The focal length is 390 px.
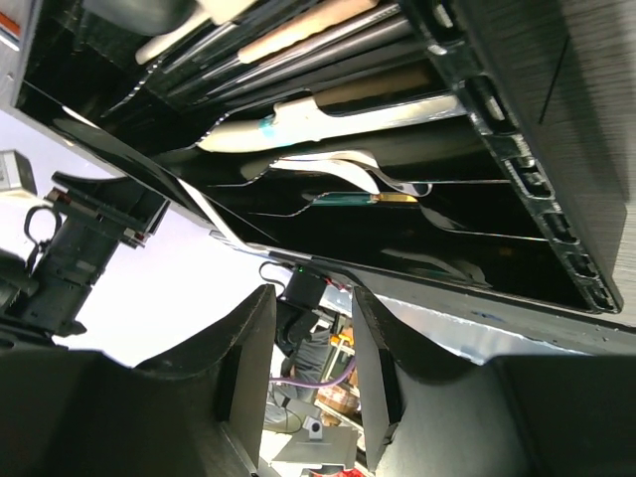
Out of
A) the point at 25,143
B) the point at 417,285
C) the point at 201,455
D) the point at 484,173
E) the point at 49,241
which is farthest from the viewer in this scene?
the point at 25,143

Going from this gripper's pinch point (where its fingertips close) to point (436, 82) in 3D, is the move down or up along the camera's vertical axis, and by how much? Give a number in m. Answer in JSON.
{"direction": "up", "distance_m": 0.071}

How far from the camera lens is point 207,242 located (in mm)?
869

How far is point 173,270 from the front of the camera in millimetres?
823

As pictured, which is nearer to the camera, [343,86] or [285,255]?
[343,86]

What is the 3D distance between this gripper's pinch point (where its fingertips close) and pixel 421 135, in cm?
8.0

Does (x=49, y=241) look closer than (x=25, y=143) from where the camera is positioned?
Yes

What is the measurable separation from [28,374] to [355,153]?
17.9 cm

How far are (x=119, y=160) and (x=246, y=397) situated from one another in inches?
11.05

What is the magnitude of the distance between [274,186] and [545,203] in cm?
23.6

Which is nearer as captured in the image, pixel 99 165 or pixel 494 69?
pixel 494 69

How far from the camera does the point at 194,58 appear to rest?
195 mm

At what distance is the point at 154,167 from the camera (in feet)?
1.03

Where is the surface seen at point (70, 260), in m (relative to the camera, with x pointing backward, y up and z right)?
(-0.381, -0.022, -0.246)

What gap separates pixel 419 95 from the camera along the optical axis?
139 millimetres

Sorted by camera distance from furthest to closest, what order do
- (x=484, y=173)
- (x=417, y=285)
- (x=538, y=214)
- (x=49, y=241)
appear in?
(x=417, y=285) → (x=49, y=241) → (x=484, y=173) → (x=538, y=214)

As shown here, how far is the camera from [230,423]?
0.238ft

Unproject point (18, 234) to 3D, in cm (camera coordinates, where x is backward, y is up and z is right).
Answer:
(-62.4, 0.7, -48.8)

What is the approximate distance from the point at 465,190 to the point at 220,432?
164mm

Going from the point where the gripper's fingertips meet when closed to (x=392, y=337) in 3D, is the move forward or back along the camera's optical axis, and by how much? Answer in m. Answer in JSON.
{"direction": "back", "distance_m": 0.061}

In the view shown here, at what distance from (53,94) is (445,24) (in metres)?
0.25

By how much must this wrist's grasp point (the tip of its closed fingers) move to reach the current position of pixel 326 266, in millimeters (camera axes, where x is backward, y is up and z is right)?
(-463, -27, 14)

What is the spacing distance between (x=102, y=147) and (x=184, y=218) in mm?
534

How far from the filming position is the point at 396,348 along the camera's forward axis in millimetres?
81

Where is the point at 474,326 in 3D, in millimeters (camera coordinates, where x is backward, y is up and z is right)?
(-537, -122, 215)

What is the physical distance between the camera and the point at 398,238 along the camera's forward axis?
292 mm

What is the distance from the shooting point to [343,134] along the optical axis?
195mm
